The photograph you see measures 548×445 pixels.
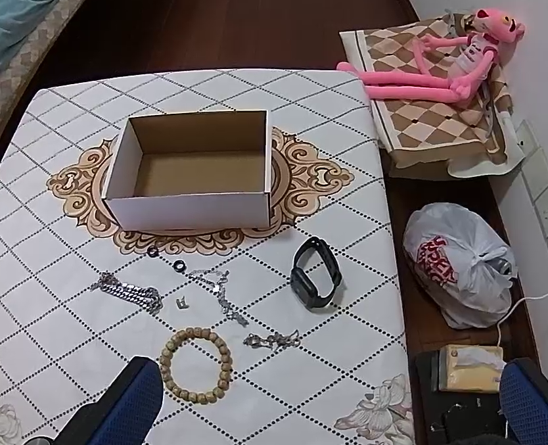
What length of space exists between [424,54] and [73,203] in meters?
0.880

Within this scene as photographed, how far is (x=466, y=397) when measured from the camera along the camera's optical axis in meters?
0.706

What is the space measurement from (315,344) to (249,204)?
0.509ft

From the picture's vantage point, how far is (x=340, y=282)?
404mm

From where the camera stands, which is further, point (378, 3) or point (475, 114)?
point (378, 3)

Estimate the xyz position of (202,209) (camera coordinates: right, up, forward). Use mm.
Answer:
(-75, 14, 419)

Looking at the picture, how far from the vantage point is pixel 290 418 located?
0.352 m

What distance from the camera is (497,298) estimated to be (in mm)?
730

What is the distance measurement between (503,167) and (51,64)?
158.6 cm

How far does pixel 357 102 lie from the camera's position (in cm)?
55.9

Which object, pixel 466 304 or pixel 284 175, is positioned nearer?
pixel 284 175

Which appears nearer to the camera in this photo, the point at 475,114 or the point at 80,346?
the point at 80,346

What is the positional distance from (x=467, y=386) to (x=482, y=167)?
471mm

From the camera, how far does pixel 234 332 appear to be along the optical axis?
0.397 metres

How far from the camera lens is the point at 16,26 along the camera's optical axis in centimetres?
64.1

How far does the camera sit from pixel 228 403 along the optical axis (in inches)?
14.21

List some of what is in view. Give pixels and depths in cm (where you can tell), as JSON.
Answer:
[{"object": "silver chain bracelet", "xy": [129, 291]}, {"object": "white plastic bag", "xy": [461, 267], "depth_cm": 70.3}, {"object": "open white cardboard box", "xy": [188, 199], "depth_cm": 40.3}, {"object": "black smart band", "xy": [314, 281]}, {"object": "pink plush toy", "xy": [480, 54], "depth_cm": 76.5}, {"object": "wooden bead bracelet", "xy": [196, 365]}]

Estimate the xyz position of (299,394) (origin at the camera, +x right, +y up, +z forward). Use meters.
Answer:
(0.021, -0.164, 0.364)
